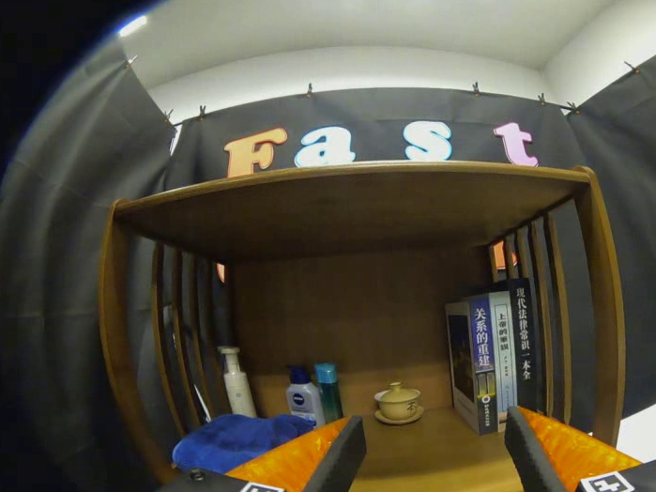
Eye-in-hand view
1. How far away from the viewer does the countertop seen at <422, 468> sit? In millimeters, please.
261 millimeters
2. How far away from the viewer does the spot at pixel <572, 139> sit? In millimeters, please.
1000 millimeters
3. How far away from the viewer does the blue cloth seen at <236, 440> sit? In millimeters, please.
305 millimeters
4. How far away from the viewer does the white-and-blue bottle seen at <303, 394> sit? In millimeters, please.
451 millimeters
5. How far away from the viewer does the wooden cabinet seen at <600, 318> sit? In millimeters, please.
202 millimeters
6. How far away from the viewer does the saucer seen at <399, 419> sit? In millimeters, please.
412 millimeters
